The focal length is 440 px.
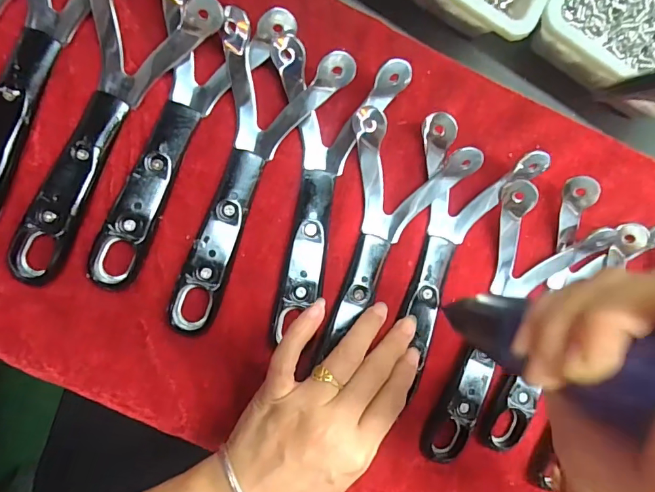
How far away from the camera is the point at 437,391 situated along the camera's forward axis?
1.042 feet

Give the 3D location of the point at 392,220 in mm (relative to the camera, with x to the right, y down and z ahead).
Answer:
(46, -18, 311)

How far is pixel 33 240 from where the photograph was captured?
27.3cm

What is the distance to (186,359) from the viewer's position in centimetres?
28.9

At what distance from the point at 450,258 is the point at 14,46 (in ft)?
1.030

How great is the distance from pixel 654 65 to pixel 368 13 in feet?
0.696

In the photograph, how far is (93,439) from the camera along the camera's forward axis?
0.624m

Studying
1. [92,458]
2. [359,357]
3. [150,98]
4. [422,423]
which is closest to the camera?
[359,357]

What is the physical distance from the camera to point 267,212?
0.976 feet

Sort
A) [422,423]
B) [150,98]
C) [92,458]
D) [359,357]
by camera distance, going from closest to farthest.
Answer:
[359,357], [150,98], [422,423], [92,458]

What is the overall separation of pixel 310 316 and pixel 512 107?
0.714ft

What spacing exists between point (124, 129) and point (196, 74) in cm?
5.8

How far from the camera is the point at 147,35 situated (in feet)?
0.922

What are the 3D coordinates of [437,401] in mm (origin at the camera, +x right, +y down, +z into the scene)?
(79, 112, 317)

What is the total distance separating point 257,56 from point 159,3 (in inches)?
2.70

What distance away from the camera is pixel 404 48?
310 mm

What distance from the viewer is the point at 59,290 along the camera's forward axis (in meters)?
0.275

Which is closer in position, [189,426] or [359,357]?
[359,357]

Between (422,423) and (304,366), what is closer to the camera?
(304,366)

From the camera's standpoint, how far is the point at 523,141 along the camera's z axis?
1.069ft

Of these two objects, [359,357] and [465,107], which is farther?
[465,107]

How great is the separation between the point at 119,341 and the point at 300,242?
0.132 meters

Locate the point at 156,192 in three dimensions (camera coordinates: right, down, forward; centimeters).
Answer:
(-10.8, -3.4, 27.7)
